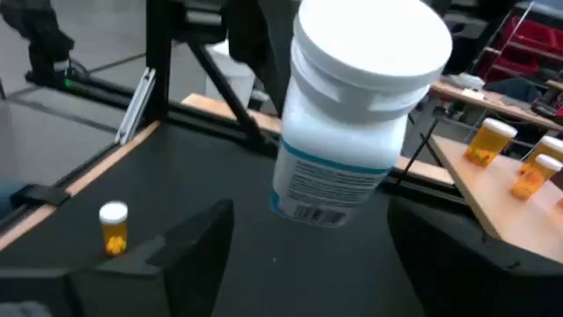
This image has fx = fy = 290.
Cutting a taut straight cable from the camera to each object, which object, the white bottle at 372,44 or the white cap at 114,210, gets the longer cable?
the white cap
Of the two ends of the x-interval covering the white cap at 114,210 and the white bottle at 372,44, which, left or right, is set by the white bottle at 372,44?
right
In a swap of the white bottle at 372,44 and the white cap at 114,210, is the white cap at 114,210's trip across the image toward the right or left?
right
